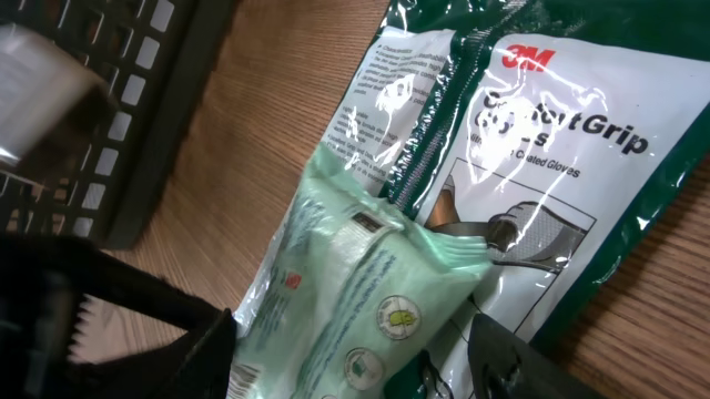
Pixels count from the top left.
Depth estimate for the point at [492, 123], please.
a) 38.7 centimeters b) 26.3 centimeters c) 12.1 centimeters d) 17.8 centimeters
c) 12.1 centimeters

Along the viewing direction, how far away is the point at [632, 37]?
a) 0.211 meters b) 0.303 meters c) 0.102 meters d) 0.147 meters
c) 0.102 meters

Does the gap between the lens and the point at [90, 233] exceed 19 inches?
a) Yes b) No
b) No

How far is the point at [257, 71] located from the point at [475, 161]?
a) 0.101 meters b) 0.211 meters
b) 0.211 meters

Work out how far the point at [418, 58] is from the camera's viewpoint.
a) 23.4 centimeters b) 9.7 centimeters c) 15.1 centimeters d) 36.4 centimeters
c) 15.1 centimeters

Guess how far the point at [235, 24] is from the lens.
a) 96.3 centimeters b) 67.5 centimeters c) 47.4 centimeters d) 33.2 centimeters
d) 33.2 centimeters

